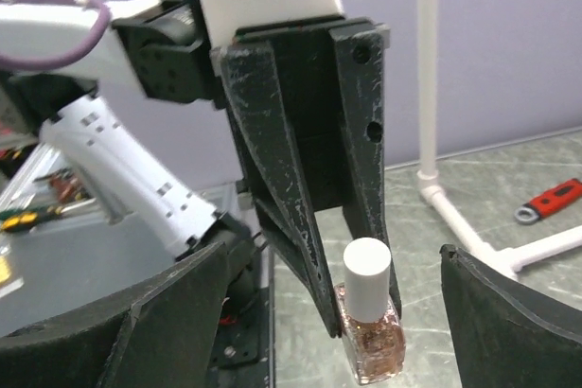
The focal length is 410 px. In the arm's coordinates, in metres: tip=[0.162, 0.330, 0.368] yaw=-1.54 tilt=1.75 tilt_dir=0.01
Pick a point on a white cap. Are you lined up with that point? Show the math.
White cap: at (365, 257)
Where the gripper would land if lowered straight down: (342, 300)
Gap right in the image ≈ 0.013 m
Gap up in the image ≈ -0.011 m, ignoring height (the point only appears above the landing spot because of the viewpoint)
Image right, in the arm's axes = (cos(yaw), sin(yaw)) = (cos(-1.54), sin(-1.54)) = (0.031, -1.000)
Image up, in the arm's axes = (-sin(yaw), cos(yaw)) = (1.000, 0.031)
Move = gap right × image right + gap up × image up = 0.013 × (0.031, -1.000) + (-0.011) × (1.000, 0.031) = (-0.011, -0.013) m
New position = tip + move = (0.162, 0.330) + (-0.011, -0.013) = (0.151, 0.317) m
Length of the move = √((-0.011)² + (-0.013)²) = 0.017 m
Lined up (within 0.02 m)? 0.017 < 0.02, so yes
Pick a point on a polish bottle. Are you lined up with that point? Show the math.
Polish bottle: at (374, 343)
Where the gripper would land if lowered straight down: (342, 300)
Gap right in the image ≈ 0.011 m
Gap up in the image ≈ -0.017 m
Image right, in the arm's axes = (cos(yaw), sin(yaw)) = (cos(-1.54), sin(-1.54)) = (0.031, -1.000)
Image up, in the arm's axes = (-sin(yaw), cos(yaw)) = (1.000, 0.031)
Move = gap right × image right + gap up × image up = 0.011 × (0.031, -1.000) + (-0.017) × (1.000, 0.031) = (-0.017, -0.012) m
New position = tip + move = (0.162, 0.330) + (-0.017, -0.012) = (0.145, 0.318) m
Length of the move = √((-0.017)² + (-0.012)²) = 0.021 m
Lined up (within 0.02 m)? 0.021 ≥ 0.02, so no
